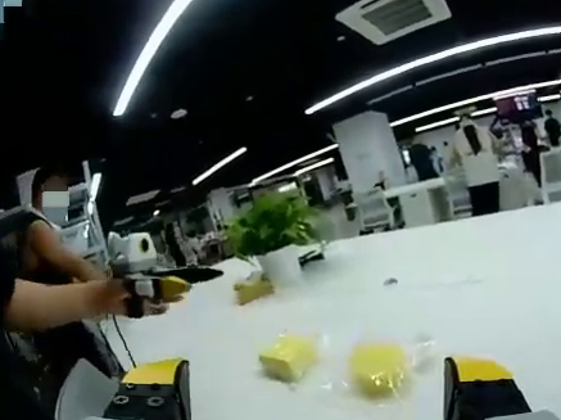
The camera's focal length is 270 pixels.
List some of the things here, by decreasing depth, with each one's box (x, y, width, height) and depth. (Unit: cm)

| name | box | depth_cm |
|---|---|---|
| white office chair | [354, 189, 41, 46] | 368.6 |
| white office chair | [444, 170, 28, 50] | 282.2 |
| black monitor | [496, 92, 46, 31] | 221.0 |
| green potted plant | [227, 194, 91, 91] | 90.1 |
| yellow block | [234, 279, 41, 27] | 89.0 |
| yellow sponge | [259, 335, 59, 48] | 41.1 |
| yellow sponge | [349, 344, 58, 53] | 32.1 |
| yellow block | [122, 358, 62, 27] | 8.9 |
| yellow block | [454, 357, 60, 26] | 8.7 |

